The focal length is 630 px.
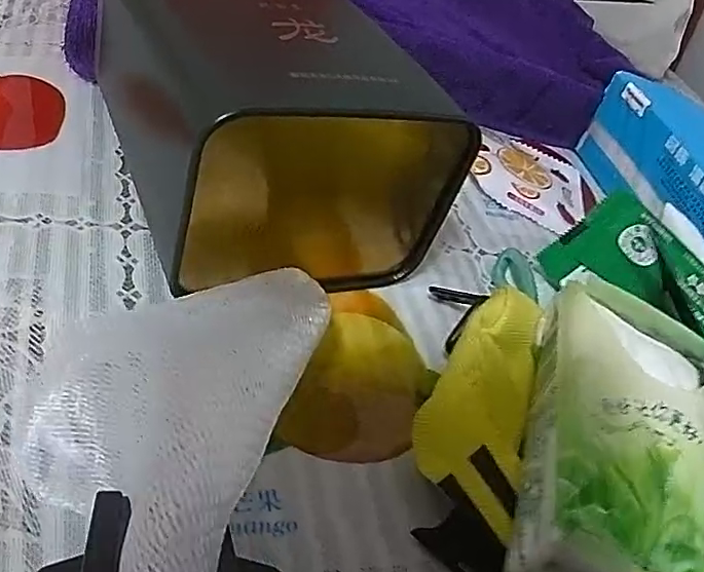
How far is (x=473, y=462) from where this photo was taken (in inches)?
5.25

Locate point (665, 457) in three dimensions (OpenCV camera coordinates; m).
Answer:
(0.074, 0.035, 0.128)

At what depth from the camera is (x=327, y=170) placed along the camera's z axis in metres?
0.15

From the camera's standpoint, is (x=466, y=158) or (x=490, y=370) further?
(x=466, y=158)

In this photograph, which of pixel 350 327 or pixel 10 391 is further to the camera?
pixel 350 327

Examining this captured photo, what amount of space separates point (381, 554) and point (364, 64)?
12.0 cm

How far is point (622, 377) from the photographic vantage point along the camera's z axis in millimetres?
136

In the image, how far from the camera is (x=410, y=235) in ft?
0.61

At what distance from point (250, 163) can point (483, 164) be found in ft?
0.51

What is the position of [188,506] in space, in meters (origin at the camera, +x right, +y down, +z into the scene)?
(-0.026, 0.037, 0.098)

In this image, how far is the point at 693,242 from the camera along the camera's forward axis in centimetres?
22.2

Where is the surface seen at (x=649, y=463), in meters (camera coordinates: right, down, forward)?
(0.068, 0.035, 0.125)

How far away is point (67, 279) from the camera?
0.16m

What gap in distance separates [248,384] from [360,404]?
44mm

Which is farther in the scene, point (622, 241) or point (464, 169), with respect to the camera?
point (622, 241)

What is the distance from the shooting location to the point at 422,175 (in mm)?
168

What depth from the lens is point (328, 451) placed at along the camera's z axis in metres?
0.15

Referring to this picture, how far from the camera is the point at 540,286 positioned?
0.716ft

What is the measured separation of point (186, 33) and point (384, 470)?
0.12m

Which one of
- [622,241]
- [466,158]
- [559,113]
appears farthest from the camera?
[559,113]

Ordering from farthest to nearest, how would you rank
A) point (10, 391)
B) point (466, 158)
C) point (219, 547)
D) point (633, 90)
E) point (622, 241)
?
point (633, 90), point (622, 241), point (466, 158), point (10, 391), point (219, 547)

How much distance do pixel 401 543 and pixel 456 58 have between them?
21.6 cm

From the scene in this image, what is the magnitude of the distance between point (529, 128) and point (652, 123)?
66 millimetres
